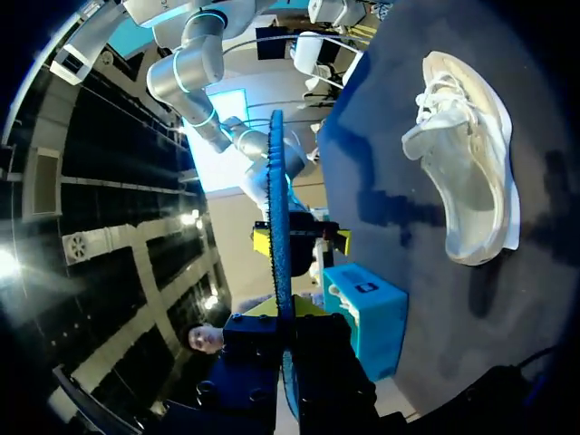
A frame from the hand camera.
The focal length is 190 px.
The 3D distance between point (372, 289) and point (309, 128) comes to 2.1 m.
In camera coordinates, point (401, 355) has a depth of 0.4 m.
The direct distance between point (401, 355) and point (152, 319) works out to 4.7 m.
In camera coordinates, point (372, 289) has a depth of 0.5 m.
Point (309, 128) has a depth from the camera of 2.1 m.
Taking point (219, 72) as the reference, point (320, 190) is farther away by 2.1 m.
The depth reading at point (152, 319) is 3.1 m.
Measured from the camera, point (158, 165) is 4.0 m away.
